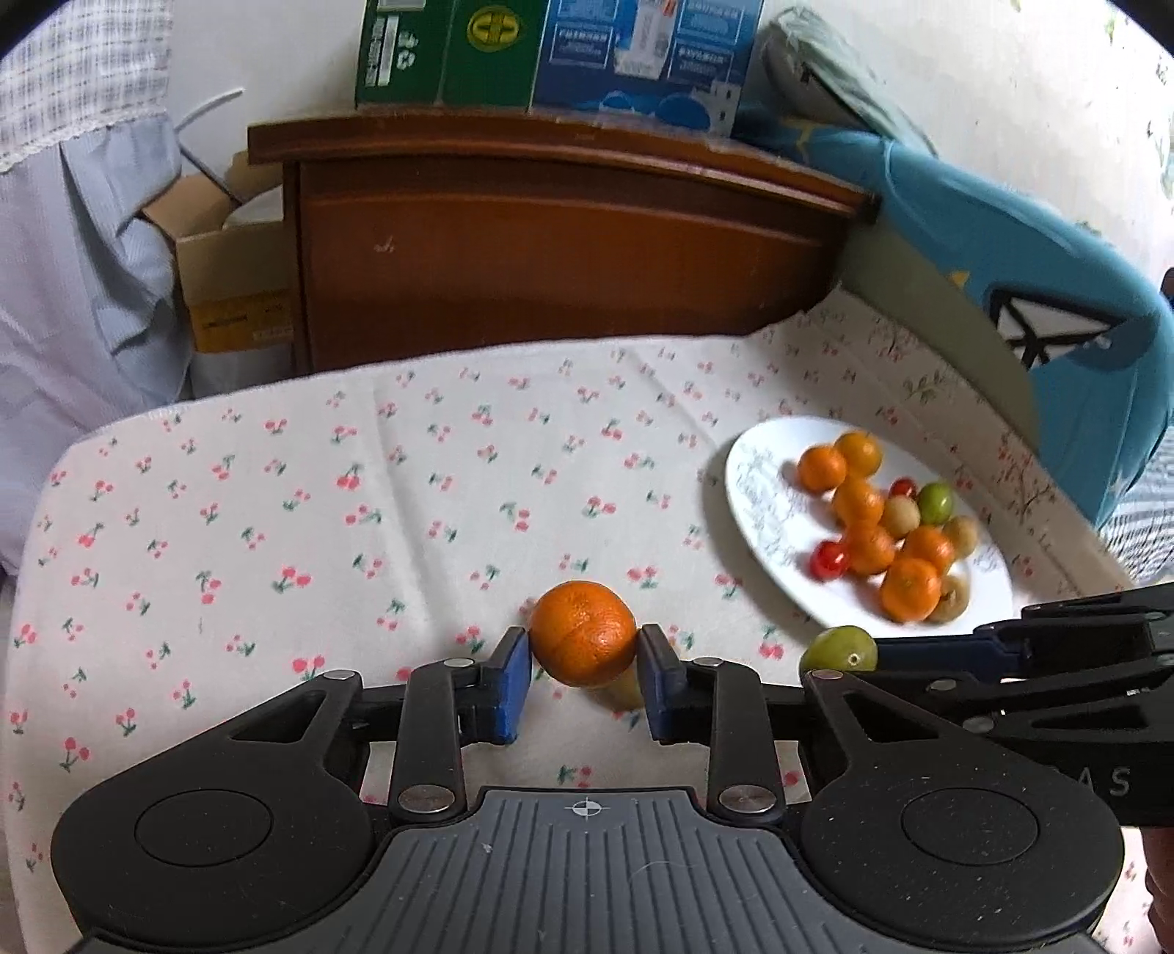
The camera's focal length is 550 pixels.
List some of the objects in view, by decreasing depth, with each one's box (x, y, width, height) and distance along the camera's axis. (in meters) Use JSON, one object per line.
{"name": "brown cardboard box", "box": [144, 153, 149, 203], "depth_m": 0.408}
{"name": "brown wooden cabinet", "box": [249, 110, 620, 262], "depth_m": 0.333}
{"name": "green lime", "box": [918, 481, 36, 45], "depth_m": 0.305}
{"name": "white plate", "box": [726, 417, 288, 220], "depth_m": 0.290}
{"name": "brown potato", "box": [942, 516, 38, 43], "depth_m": 0.287}
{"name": "brown potato", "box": [880, 496, 41, 43], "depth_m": 0.286}
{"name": "red tomato", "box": [809, 540, 39, 41], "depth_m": 0.252}
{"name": "brown potato", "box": [928, 575, 42, 49], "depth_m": 0.241}
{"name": "green lime", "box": [799, 625, 79, 48], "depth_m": 0.159}

